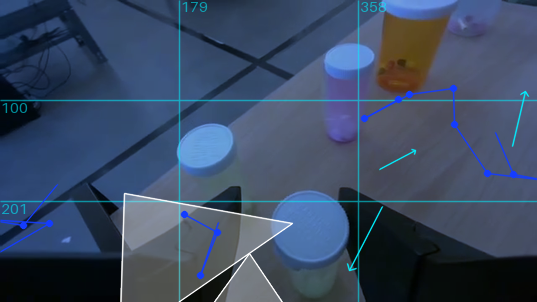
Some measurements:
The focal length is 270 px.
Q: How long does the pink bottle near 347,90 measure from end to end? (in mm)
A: About 63mm.
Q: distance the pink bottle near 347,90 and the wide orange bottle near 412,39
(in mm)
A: I get 71mm.
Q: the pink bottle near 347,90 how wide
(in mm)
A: I'd say 24mm.
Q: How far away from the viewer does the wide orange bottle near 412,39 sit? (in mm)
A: Approximately 182mm.
